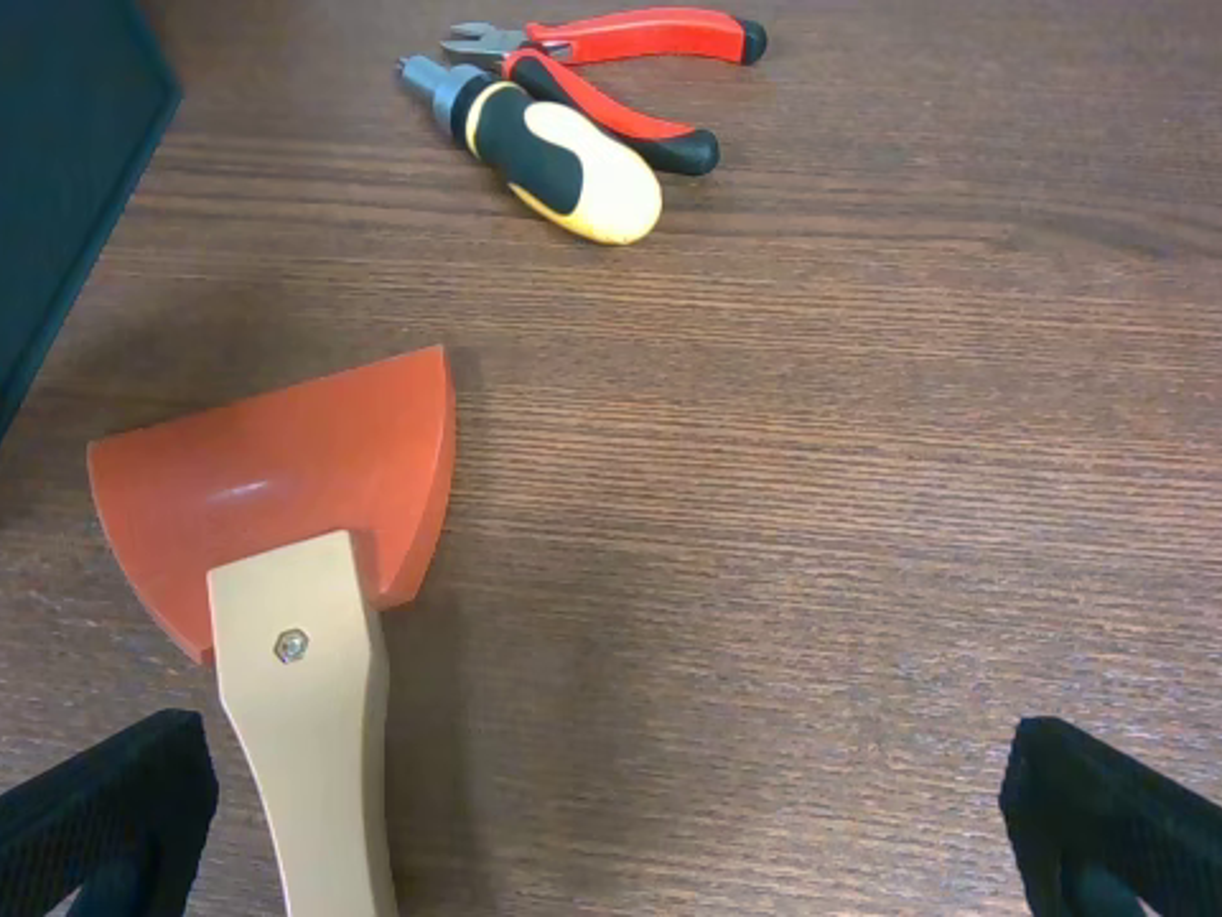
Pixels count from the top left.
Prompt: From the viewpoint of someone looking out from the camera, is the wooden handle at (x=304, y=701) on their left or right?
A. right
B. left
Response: B. left

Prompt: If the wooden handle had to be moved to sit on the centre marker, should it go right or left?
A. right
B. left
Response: A. right

